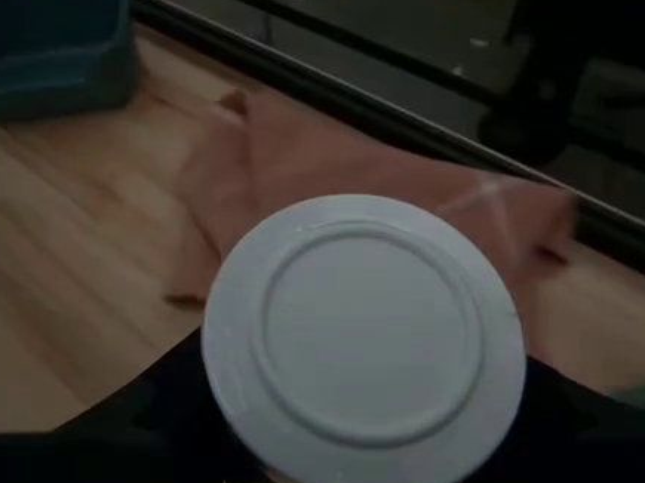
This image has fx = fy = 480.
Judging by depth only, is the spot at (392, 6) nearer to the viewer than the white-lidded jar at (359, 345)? nope
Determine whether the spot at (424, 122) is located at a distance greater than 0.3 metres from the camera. yep
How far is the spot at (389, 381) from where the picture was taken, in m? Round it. 0.06 metres
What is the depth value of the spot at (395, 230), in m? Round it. 0.07 metres
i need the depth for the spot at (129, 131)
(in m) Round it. 0.40 metres
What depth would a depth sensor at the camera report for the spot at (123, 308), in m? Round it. 0.31 metres
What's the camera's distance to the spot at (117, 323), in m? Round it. 0.31 metres
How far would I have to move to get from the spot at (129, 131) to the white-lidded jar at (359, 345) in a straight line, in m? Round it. 0.39 metres
